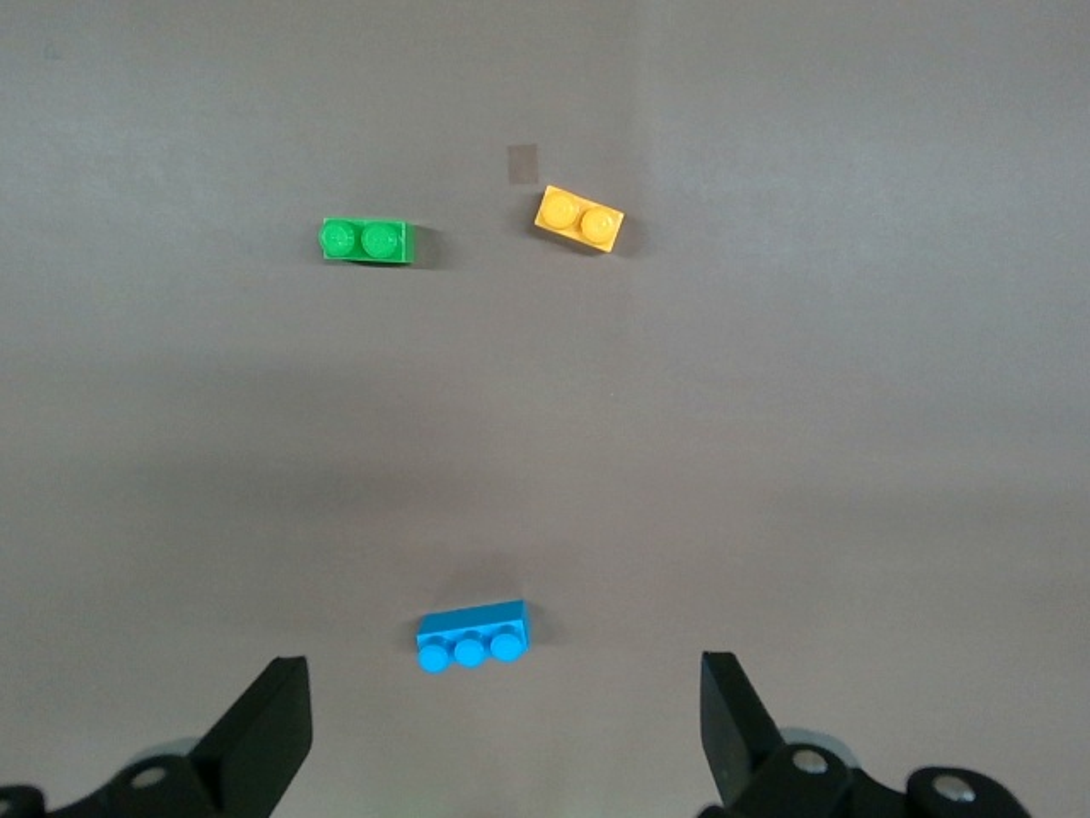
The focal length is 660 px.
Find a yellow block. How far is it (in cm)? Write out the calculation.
Pixel: (579, 218)
Opposite edges: (540, 204), (617, 233)
Span in pixels = √((617 − 540)² + (233 − 204)²) = 82 px
Physical span ≈ 6.1 cm
Distance = focal length × physical span / span in pixels = 660 × 6.1 / 82 = 49.1 cm
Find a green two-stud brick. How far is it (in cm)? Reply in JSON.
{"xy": [368, 244], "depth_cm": 48.8}
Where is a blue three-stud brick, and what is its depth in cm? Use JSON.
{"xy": [474, 638], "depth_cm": 56.5}
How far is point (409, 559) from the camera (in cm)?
59.5
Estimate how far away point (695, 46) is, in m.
0.51
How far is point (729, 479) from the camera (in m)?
0.58
